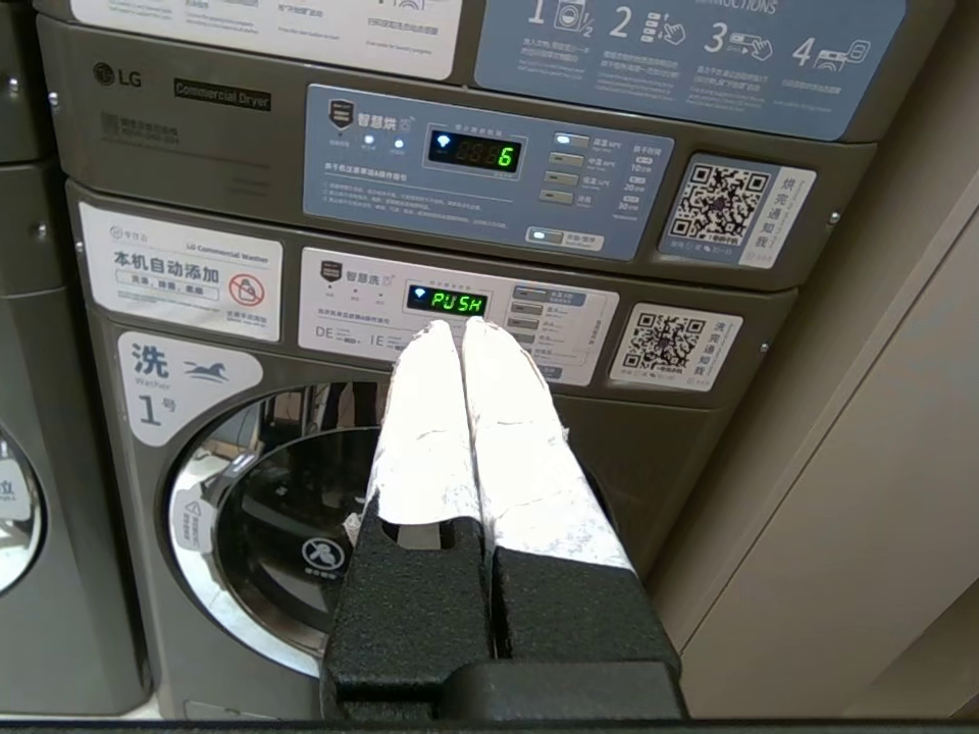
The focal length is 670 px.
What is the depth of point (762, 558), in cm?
76.1
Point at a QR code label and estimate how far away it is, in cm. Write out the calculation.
Location: (675, 345)
Opposite edges: (621, 341), (726, 355)
Span in pixels = sqrt((726 - 621)^2 + (355 - 341)^2) = 106 px
True span: about 10.4 cm
Depth = focal length * true span / span in pixels = 670 * 10.4 / 106 = 65.7 cm
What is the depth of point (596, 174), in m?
0.518
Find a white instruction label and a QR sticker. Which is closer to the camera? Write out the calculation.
White instruction label: at (191, 276), depth: about 60.3 cm
QR sticker: at (725, 190), depth: about 52.7 cm
Comparison: 52.7 < 60.3
Closer: QR sticker
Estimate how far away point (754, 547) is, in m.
0.758
